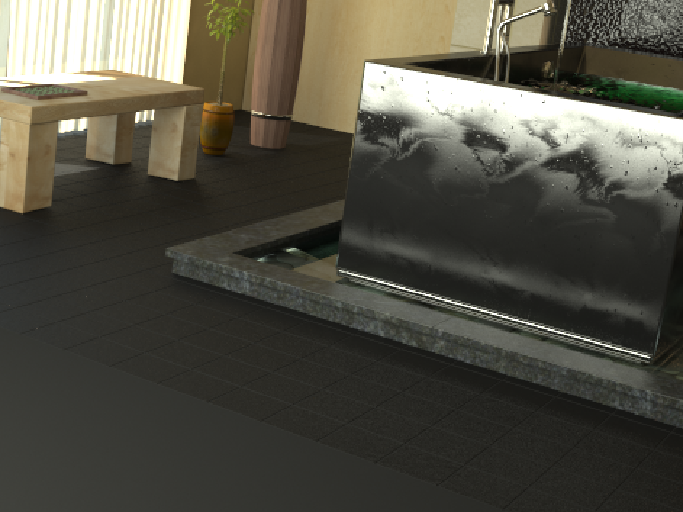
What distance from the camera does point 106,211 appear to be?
485 centimetres

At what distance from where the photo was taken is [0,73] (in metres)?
5.65

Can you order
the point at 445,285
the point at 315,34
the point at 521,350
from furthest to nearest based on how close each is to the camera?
1. the point at 315,34
2. the point at 445,285
3. the point at 521,350

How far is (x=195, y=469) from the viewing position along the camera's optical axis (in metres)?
2.80

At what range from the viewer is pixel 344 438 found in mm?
3081

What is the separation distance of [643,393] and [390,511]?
103cm

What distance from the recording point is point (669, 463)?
10.6 ft

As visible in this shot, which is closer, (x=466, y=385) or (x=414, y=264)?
(x=466, y=385)

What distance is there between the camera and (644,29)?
6.12m

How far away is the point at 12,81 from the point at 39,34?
2.83 feet

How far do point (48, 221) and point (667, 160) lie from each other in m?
2.16

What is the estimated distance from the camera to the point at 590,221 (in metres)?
3.89

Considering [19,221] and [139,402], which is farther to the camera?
[19,221]

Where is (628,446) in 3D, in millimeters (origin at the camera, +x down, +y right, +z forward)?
(471, 709, 3304)

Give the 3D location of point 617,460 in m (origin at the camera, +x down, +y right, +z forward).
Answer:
(0.49, 0.66, 3.20)

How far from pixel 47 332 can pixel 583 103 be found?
1.69 m

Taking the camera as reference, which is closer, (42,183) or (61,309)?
(61,309)

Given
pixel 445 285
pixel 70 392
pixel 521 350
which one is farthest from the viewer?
pixel 445 285

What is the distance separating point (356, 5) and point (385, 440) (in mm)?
4426

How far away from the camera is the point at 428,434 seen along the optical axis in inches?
125

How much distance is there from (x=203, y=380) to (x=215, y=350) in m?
0.24

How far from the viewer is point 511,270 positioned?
404 cm

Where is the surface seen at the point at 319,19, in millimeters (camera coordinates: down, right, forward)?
(-1339, -123, 7259)
